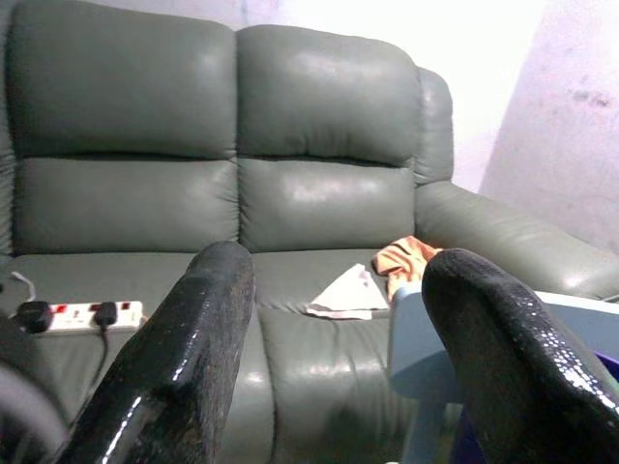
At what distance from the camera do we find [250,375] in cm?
63.8

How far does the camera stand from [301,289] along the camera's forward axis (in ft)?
2.840

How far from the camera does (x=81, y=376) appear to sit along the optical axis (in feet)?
1.903

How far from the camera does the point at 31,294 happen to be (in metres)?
0.738

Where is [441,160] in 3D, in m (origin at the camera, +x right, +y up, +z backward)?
(0.389, 0.216, -1.207)

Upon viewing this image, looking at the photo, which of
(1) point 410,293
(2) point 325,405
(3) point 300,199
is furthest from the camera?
(3) point 300,199

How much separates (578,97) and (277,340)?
4.034 ft

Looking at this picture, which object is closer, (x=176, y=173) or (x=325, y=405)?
(x=325, y=405)

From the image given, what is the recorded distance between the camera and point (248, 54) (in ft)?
3.188

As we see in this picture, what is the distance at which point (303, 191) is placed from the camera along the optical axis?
1024 mm

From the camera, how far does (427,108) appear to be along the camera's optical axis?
118.3cm

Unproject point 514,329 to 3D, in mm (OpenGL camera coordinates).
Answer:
(33, -16, -64)

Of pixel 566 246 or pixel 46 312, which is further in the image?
pixel 566 246

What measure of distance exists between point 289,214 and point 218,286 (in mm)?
938

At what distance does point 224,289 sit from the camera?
74 millimetres

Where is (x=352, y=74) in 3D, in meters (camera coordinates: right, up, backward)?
(0.097, 0.411, -1.027)

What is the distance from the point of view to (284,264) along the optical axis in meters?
0.952

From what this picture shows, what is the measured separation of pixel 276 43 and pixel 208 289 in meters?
1.040

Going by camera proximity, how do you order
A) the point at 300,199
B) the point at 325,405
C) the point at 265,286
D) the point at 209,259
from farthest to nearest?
1. the point at 300,199
2. the point at 265,286
3. the point at 325,405
4. the point at 209,259

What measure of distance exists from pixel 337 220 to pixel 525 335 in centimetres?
98.4

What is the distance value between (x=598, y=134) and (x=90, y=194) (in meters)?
1.424

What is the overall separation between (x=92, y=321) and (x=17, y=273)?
0.846ft

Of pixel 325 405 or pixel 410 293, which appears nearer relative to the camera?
pixel 410 293
